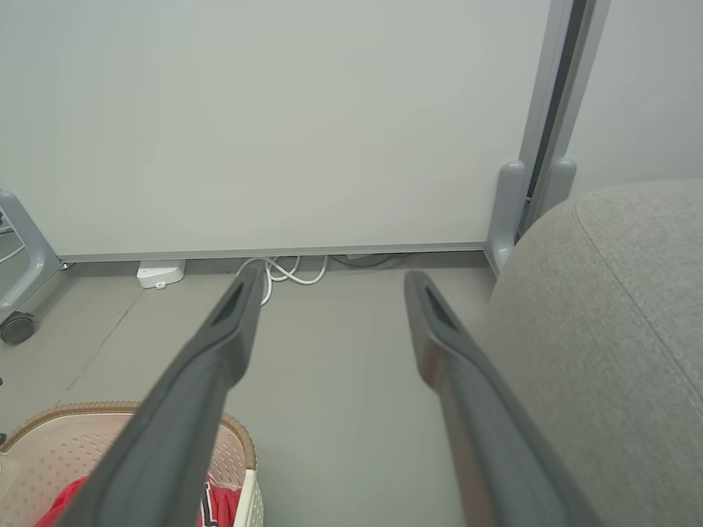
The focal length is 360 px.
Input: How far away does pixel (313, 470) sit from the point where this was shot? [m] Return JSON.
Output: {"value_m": 0.472}
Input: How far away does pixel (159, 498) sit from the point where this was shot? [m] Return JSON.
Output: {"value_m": 0.052}
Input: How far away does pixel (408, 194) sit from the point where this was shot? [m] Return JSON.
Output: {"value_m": 0.635}
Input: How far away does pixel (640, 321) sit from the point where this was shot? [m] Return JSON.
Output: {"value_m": 0.213}
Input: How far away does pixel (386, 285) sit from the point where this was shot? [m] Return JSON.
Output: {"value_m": 0.734}
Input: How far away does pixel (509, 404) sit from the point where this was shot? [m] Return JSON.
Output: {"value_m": 0.067}
